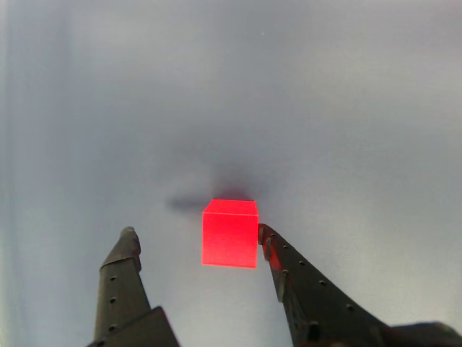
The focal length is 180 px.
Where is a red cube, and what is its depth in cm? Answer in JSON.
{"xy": [229, 235], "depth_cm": 11.4}
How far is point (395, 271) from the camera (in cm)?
15.5
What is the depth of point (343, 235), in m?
0.152
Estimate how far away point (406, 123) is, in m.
0.144
